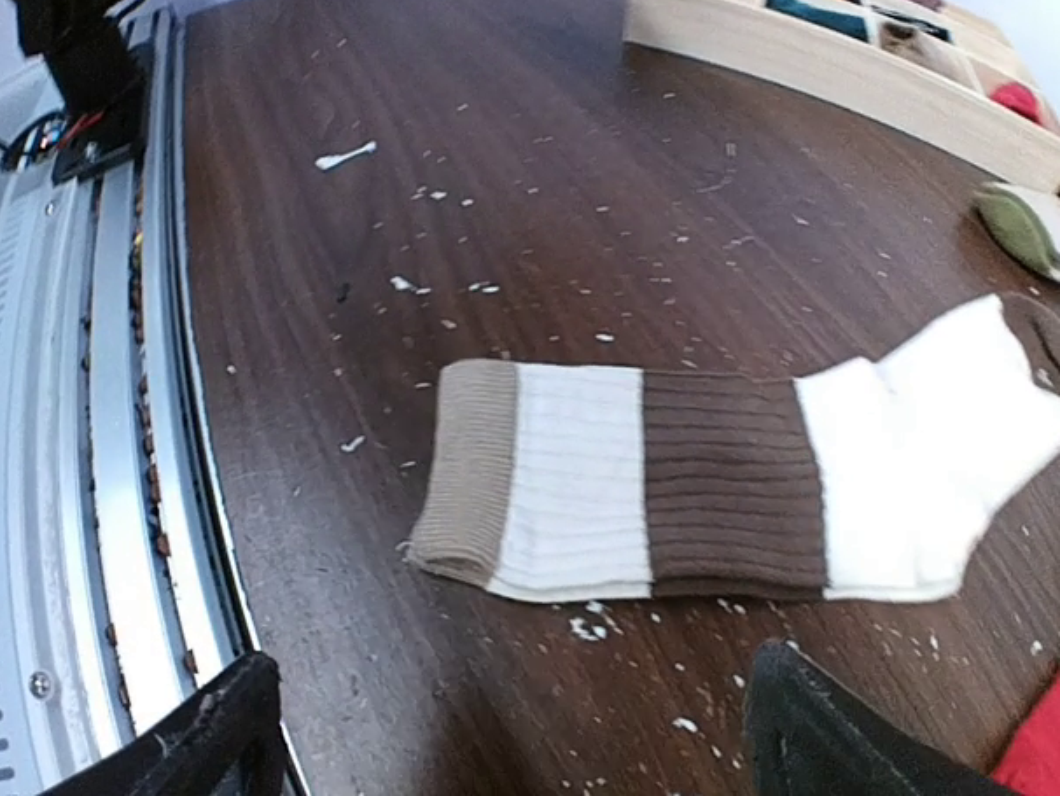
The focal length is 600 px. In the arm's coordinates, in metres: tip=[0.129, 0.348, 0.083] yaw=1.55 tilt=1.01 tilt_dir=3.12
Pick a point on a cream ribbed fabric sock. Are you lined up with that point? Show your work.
Cream ribbed fabric sock: pixel (856, 480)
Spot straight below the gripper: (518, 707)
Gap right in the image: about 0.121 m
Gap up in the image: about 0.063 m
Image right, in the arm's axes = (cos(yaw), sin(yaw)) = (cos(1.55), sin(1.55)) = (0.021, 1.000)
Image up, in the arm's axes = (-sin(yaw), cos(yaw)) = (-1.000, 0.021)
Move = gap right * image right + gap up * image up = 0.121 * (0.021, 1.000) + 0.063 * (-1.000, 0.021) = (-0.060, 0.122) m
Goal = tip + move = (0.129, 0.348) + (-0.060, 0.122) = (0.069, 0.470) m
Distance to move = sqrt((-0.060)^2 + 0.122^2) = 0.136 m
Lined up (within 0.02 m)? 0.136 >= 0.02, so no
